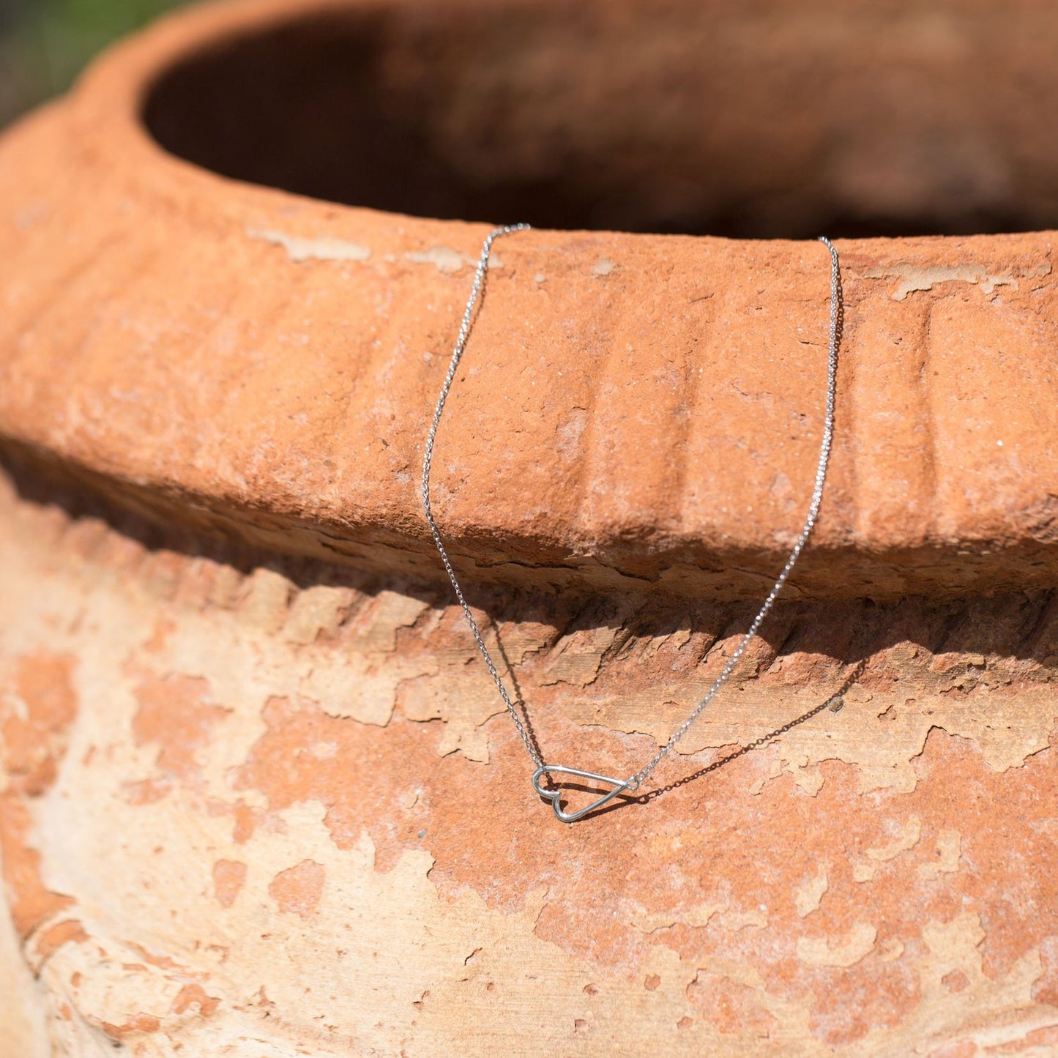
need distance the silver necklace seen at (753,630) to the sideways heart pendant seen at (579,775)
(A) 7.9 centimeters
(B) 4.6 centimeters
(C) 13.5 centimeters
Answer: B
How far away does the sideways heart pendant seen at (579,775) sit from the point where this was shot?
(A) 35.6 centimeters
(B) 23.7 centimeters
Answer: A
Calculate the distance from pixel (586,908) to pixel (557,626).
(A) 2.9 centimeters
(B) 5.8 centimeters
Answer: B
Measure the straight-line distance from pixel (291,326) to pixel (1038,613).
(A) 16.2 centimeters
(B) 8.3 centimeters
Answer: A
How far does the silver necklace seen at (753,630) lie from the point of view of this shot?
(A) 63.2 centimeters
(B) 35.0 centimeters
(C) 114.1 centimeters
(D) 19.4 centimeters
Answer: B
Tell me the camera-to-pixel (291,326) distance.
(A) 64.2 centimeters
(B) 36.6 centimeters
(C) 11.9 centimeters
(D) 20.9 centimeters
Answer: B
